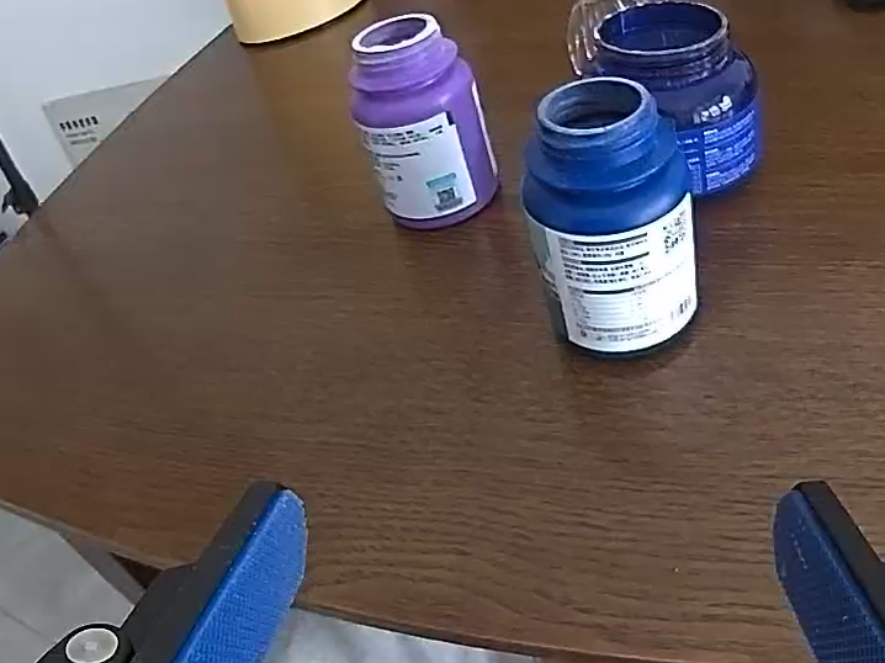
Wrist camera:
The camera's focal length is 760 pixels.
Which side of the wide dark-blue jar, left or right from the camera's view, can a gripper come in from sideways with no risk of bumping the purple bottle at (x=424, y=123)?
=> right
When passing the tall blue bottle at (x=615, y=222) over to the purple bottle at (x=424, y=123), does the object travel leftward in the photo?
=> yes
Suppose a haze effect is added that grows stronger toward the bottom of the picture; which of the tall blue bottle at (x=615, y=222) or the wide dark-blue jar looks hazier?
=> the tall blue bottle
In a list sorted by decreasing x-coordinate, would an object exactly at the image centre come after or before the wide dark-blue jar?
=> after
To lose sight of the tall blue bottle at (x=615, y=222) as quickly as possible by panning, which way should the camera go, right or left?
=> left
